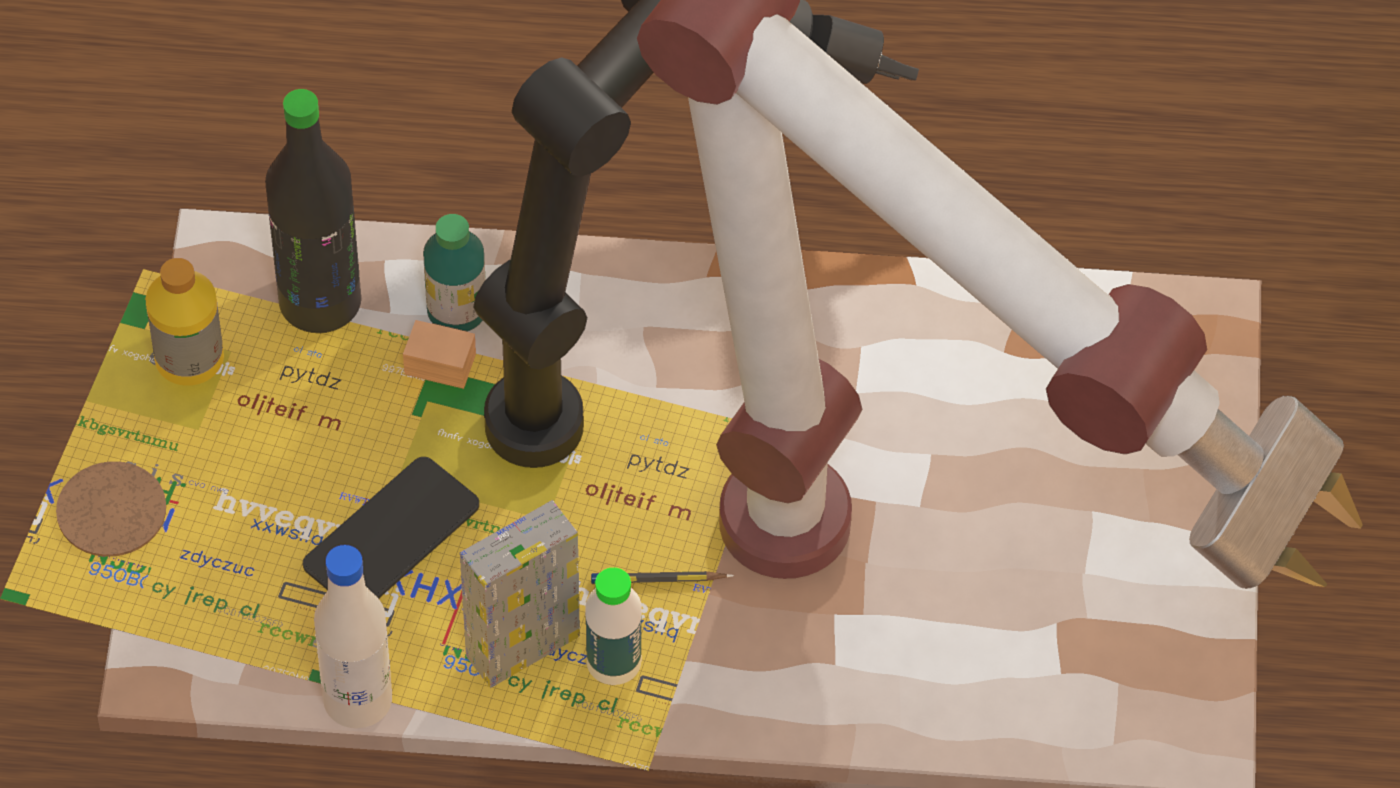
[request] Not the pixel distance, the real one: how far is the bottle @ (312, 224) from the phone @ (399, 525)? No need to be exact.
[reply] 28 centimeters.
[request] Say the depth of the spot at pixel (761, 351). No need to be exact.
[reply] 401 centimeters.
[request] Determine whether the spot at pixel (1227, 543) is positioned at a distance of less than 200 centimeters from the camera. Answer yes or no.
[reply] No.
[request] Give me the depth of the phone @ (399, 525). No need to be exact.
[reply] 427 centimeters.
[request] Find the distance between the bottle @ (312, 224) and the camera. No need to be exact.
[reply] 425 centimeters.
